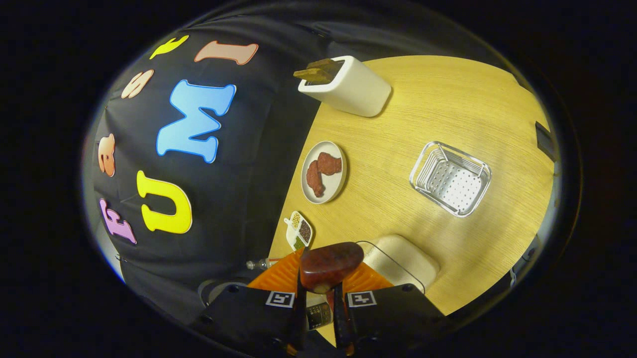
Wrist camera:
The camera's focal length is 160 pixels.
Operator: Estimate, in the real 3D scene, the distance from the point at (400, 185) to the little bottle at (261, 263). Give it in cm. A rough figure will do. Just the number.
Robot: 57
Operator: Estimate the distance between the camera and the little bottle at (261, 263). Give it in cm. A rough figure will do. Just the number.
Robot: 52
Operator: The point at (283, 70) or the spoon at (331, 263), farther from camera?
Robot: point at (283, 70)
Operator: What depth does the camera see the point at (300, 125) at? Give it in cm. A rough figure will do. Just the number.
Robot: 68
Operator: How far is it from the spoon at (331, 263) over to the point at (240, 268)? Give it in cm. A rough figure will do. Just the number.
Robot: 100
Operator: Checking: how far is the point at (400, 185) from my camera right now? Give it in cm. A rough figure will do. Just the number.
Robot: 29
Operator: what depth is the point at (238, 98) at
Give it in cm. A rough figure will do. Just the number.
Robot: 51
